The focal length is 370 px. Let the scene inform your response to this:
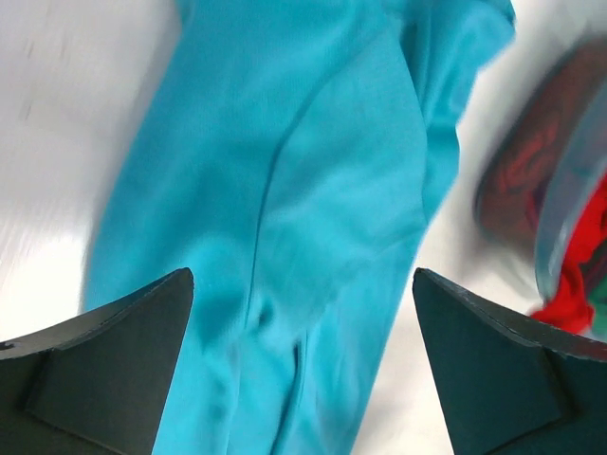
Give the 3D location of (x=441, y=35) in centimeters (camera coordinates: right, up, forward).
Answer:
(8.1, 11.8, 22.0)

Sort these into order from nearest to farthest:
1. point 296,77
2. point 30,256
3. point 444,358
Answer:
point 444,358 → point 30,256 → point 296,77

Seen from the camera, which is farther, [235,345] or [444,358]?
[235,345]

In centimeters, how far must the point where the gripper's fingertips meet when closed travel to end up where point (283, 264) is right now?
8.3

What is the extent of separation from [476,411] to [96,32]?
180mm

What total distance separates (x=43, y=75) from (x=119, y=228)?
0.068m

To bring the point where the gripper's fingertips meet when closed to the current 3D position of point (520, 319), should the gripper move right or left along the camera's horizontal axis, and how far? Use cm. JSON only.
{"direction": "right", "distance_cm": 5.4}

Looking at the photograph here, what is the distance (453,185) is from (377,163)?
0.102 m

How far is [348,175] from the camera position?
0.222 meters

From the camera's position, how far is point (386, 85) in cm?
21.3

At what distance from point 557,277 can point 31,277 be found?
12.69 inches

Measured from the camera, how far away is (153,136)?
0.168 meters

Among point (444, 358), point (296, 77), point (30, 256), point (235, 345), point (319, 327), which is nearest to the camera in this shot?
point (444, 358)

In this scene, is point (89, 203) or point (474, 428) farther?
point (89, 203)

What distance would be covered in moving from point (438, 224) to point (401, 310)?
83 mm

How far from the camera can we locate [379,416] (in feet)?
1.267

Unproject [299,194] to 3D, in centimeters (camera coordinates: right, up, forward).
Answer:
(-0.4, 2.2, 21.3)

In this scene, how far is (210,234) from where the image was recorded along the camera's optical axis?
0.640ft

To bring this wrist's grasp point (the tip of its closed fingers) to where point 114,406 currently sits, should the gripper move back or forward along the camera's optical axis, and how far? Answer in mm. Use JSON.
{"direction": "back", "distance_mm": 60}

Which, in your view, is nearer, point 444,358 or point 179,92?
point 444,358

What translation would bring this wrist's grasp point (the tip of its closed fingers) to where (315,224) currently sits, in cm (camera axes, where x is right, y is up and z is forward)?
(0.8, 2.3, 8.0)

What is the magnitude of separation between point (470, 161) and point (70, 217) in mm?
276

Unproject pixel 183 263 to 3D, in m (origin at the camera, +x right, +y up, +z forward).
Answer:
(-0.063, -0.016, 0.194)

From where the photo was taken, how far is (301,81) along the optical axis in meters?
0.194

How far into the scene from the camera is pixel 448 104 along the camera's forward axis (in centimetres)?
24.8

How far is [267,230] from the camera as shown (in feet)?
0.697

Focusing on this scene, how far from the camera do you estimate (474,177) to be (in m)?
0.309
